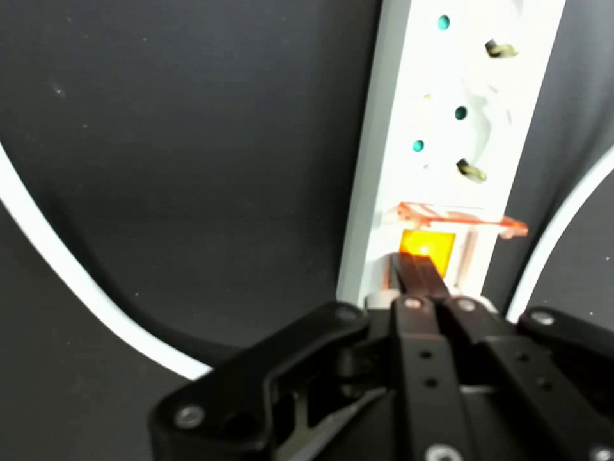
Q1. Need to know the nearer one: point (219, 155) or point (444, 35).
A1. point (444, 35)

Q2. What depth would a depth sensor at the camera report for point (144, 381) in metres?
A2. 0.224m

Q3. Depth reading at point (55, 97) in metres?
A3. 0.175m

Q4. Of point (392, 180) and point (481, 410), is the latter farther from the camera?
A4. no

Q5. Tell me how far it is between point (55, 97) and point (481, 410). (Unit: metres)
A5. 0.173m

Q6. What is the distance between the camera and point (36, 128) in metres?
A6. 0.178m

